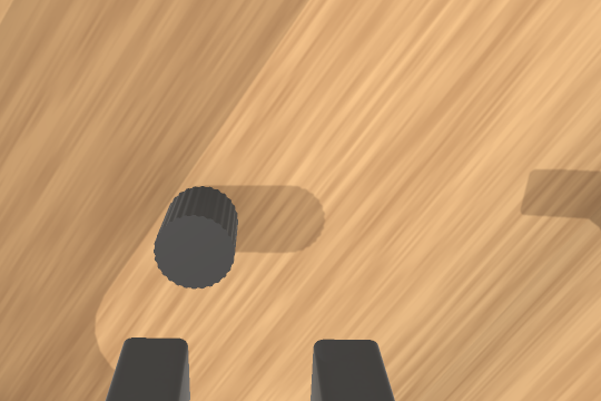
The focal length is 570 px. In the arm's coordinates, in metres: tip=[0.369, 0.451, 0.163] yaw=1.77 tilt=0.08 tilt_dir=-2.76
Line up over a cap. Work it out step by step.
Cap: at (197, 238)
Where the gripper would land: (255, 194)
Gap right in the picture ≈ -0.015 m
Gap up in the picture ≈ -0.004 m
Picture right, in the arm's axes = (cos(yaw), sin(yaw)) = (cos(1.77), sin(1.77)) = (-0.198, 0.980)
Picture up, in the arm's axes = (-sin(yaw), cos(yaw)) = (-0.980, -0.198)
Move = gap right × picture right + gap up × picture up = -0.015 × (-0.198, 0.980) + (-0.004) × (-0.980, -0.198) = (0.007, -0.014) m
Goal = tip + move = (0.369, 0.451) + (0.007, -0.014) = (0.376, 0.437) m
Distance to move = √(0.007² + (-0.014)²) = 0.016 m
Already lined up (within 0.02 m)? 0.016 < 0.02, so yes
